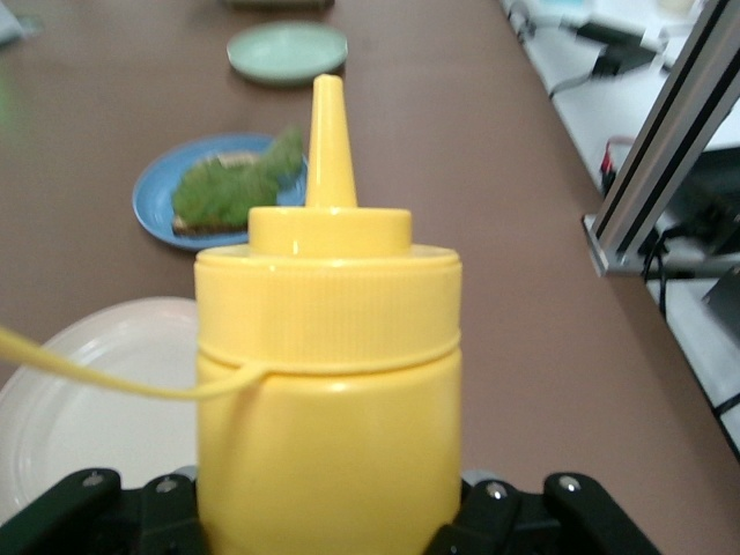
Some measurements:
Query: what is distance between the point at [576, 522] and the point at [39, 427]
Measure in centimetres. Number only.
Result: 38.8
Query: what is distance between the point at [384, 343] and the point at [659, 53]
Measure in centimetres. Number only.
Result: 97.0
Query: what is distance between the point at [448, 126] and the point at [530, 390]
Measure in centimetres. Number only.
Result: 40.8
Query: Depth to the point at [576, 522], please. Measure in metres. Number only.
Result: 0.092
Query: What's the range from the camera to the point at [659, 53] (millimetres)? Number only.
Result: 790
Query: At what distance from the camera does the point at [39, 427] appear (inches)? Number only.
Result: 13.2
